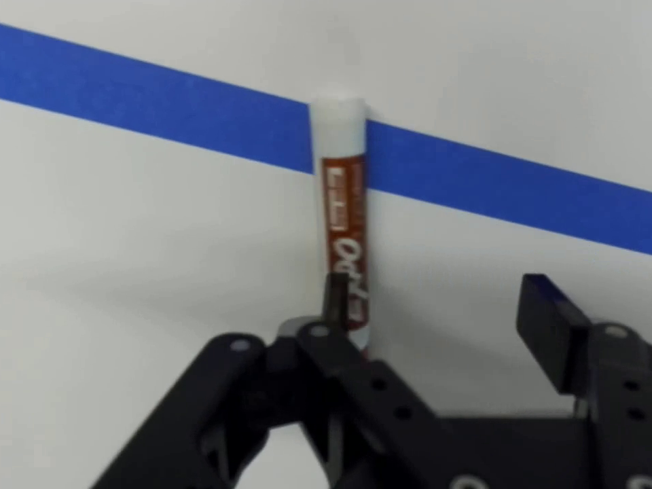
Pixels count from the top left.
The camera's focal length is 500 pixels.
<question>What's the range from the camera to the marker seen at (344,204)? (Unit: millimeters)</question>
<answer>184 millimeters</answer>
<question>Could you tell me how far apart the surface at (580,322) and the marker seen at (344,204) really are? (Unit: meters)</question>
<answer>0.089 meters</answer>
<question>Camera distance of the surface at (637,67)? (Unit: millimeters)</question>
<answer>177 millimeters</answer>
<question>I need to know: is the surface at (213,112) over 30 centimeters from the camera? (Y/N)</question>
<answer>N</answer>
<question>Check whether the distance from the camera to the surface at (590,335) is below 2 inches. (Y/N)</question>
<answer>N</answer>
